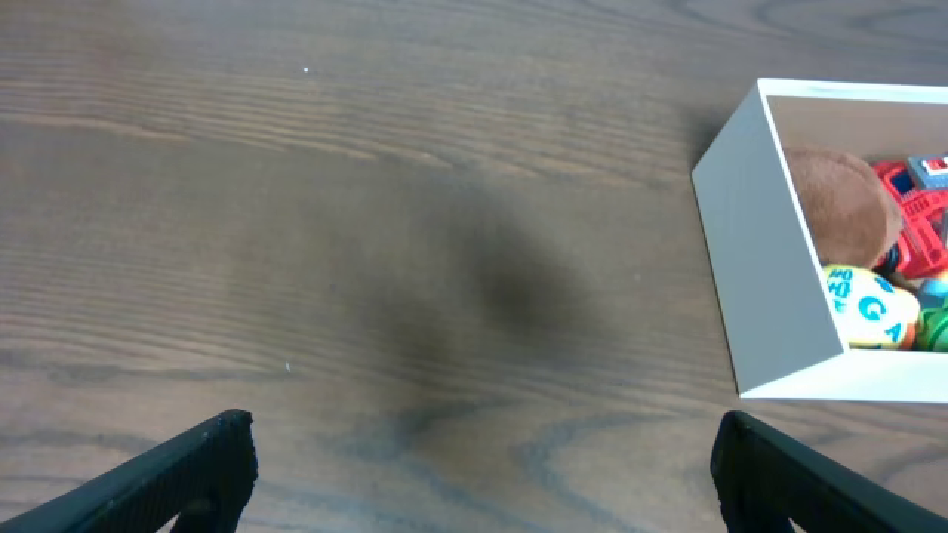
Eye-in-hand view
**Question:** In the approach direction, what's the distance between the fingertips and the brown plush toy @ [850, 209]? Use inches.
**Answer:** It's 8.1 in.

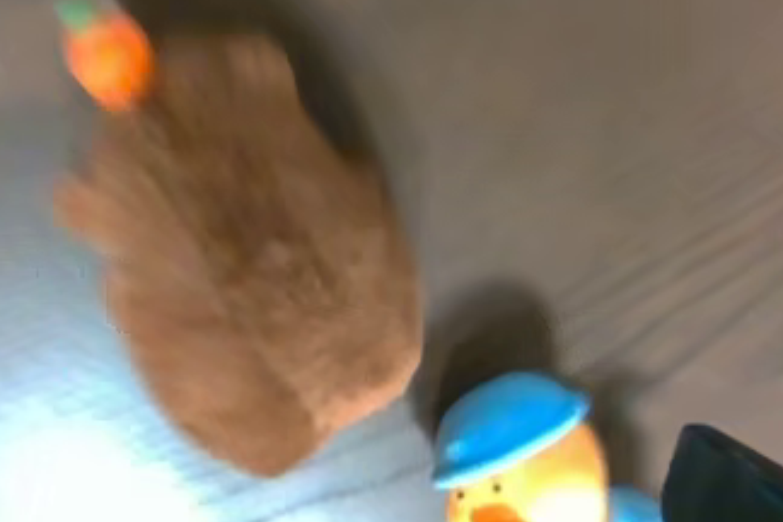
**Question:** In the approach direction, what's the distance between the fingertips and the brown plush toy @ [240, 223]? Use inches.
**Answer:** It's 3.3 in.

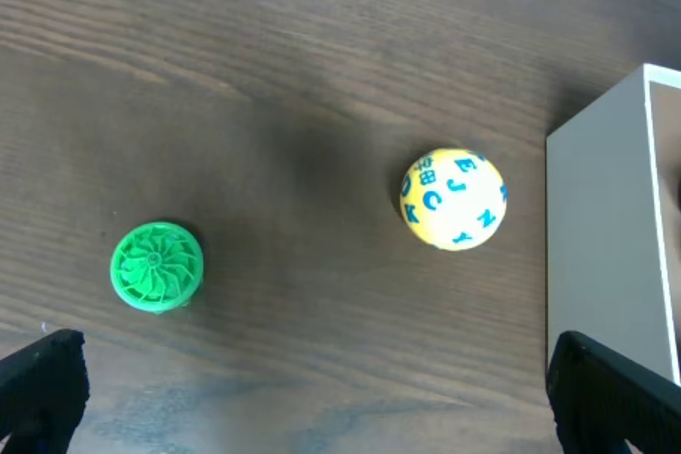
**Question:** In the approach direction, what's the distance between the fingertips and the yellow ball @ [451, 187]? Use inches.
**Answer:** It's 7.2 in.

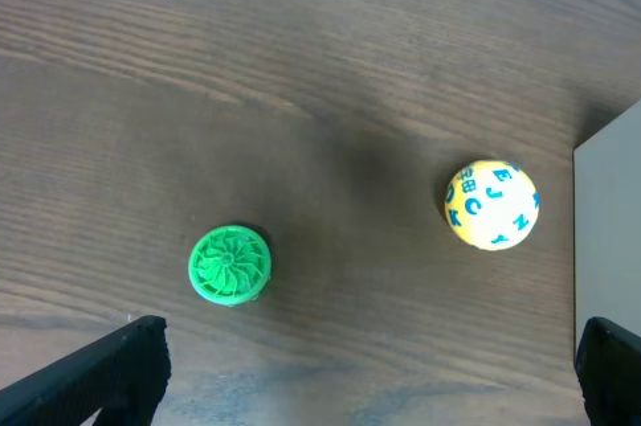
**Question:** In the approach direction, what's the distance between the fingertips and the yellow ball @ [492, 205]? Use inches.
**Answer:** It's 7.1 in.

